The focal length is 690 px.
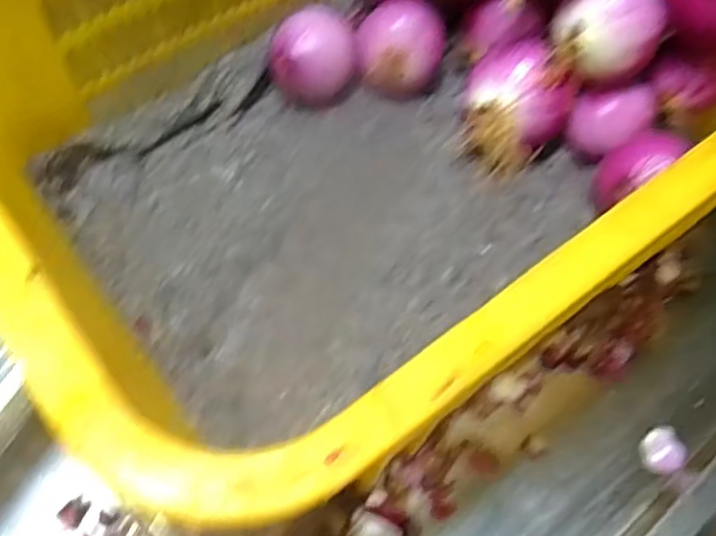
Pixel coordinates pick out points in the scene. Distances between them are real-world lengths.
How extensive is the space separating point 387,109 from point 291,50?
10.9cm

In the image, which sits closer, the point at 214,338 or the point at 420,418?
the point at 420,418

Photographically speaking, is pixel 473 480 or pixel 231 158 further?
pixel 231 158

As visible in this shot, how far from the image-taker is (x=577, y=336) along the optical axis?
0.552m

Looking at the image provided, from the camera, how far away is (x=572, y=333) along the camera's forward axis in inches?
21.81

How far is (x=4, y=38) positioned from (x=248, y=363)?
0.291m

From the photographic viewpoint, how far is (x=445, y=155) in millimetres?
637

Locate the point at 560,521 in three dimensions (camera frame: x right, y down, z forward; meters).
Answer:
(0.146, 0.182, 0.495)

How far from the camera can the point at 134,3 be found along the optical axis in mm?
545

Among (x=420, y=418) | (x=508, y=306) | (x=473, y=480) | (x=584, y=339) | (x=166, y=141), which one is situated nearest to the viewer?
(x=420, y=418)

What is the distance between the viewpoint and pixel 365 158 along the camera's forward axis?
630mm

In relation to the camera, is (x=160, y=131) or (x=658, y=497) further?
(x=160, y=131)

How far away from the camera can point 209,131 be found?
0.632 meters

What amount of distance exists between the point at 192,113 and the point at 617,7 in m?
0.363

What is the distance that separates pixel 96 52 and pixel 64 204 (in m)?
0.127

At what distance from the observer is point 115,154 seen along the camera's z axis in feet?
1.950

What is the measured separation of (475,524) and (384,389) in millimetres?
315

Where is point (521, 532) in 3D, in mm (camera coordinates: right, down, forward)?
(116, 189, 491)

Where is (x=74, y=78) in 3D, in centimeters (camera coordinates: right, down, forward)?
(-22.5, -15.0, 54.4)

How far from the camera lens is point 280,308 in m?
0.548

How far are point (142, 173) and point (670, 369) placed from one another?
47.7cm

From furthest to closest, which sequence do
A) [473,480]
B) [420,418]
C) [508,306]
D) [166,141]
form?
1. [166,141]
2. [473,480]
3. [508,306]
4. [420,418]

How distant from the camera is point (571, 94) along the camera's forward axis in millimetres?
603
